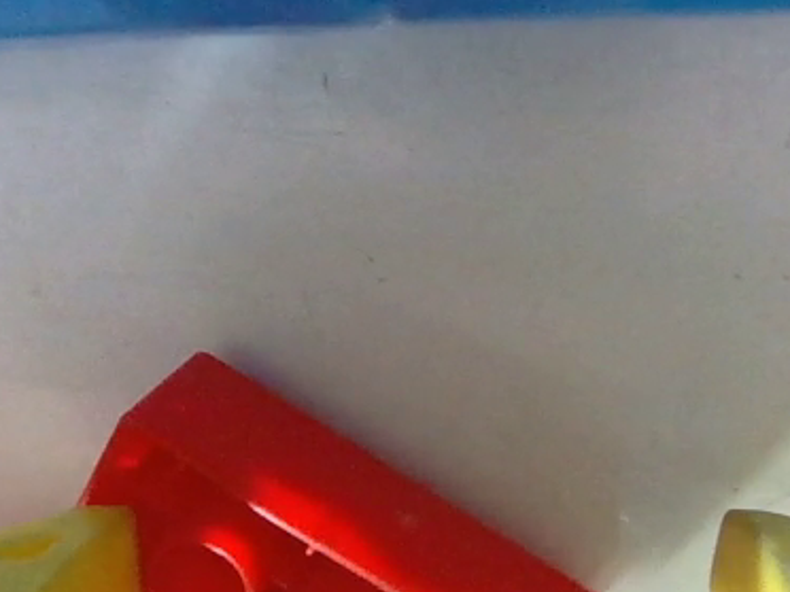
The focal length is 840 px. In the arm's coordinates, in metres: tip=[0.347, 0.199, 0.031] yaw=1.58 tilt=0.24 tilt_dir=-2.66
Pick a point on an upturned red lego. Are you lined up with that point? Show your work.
Upturned red lego: at (359, 569)
Going straight down, the gripper lands at: (430, 548)
Gap right in the image: about -0.006 m
Gap up in the image: about 0.003 m
Image right, in the arm's axes = (cos(yaw), sin(yaw)) = (cos(1.58), sin(1.58)) = (-0.009, 1.000)
Image up, in the arm's axes = (-sin(yaw), cos(yaw)) = (-1.000, -0.009)
Move = gap right * image right + gap up * image up = -0.006 * (-0.009, 1.000) + 0.003 * (-1.000, -0.009) = (-0.003, -0.006) m
Target = tip + move = (0.347, 0.199) + (-0.003, -0.006) = (0.344, 0.193) m
Distance to move = sqrt((-0.003)^2 + (-0.006)^2) = 0.007 m
Lined up (within 0.02 m)? 0.007 < 0.02, so yes
